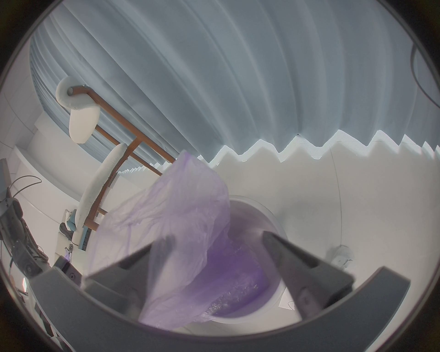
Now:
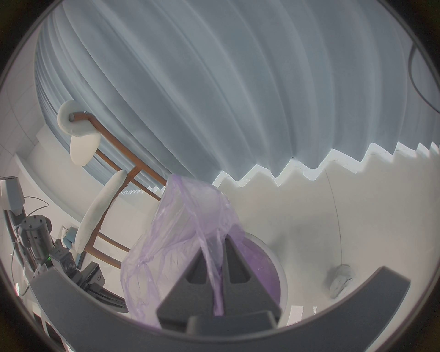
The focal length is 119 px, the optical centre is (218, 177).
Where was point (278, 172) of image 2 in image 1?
[282, 148]
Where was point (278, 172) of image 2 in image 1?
[282, 147]
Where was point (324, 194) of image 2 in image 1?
[327, 173]
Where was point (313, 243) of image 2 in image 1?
[313, 220]
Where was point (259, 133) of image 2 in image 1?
[265, 104]
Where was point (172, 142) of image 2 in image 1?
[174, 113]
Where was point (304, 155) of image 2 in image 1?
[310, 133]
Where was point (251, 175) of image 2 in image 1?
[254, 150]
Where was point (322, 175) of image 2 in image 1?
[327, 155]
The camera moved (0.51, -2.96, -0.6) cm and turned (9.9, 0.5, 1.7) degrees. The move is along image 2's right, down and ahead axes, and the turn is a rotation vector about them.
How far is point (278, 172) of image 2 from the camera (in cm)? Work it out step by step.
Same point in image 1: (282, 147)
Lens distortion: too large to triangulate
Estimated depth ≈ 46.4 cm
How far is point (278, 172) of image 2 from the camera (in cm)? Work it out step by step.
Same point in image 1: (282, 147)
Lens distortion: too large to triangulate
Estimated depth ≈ 46.2 cm
